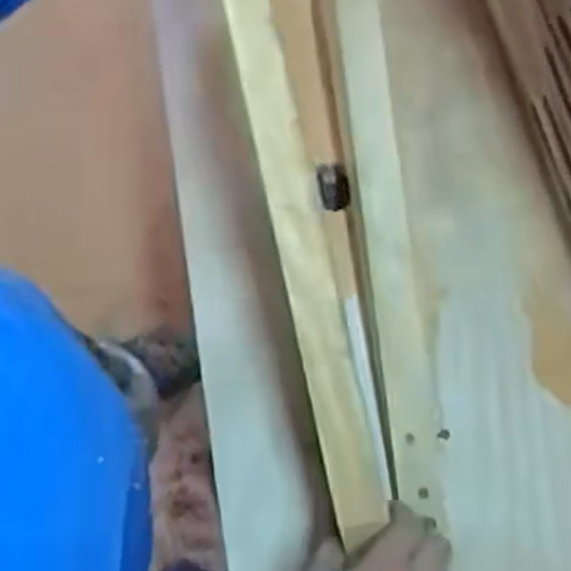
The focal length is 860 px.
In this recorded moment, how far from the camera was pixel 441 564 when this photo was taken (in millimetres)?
565

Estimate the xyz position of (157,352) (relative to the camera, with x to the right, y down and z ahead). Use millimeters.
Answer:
(-204, 103, 1383)

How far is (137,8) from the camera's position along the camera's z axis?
4.303 feet

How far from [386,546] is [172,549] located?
879 mm

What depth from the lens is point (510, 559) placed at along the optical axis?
2.088 ft

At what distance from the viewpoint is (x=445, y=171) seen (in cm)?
72.3

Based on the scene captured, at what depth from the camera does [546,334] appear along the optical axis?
26.53 inches

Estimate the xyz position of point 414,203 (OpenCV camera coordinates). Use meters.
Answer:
(0.109, -0.070, 0.715)

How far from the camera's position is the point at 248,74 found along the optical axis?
528mm

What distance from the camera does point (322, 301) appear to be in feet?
1.760

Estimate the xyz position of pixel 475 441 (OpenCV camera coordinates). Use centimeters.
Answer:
(14.2, 11.5, 65.1)

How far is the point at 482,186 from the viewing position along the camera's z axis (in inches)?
28.31

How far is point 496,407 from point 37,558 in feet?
1.308

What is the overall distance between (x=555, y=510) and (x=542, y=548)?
28 millimetres

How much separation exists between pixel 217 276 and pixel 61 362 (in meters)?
0.300

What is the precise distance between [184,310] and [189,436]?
0.205 m

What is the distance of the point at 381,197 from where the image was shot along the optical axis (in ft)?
2.110
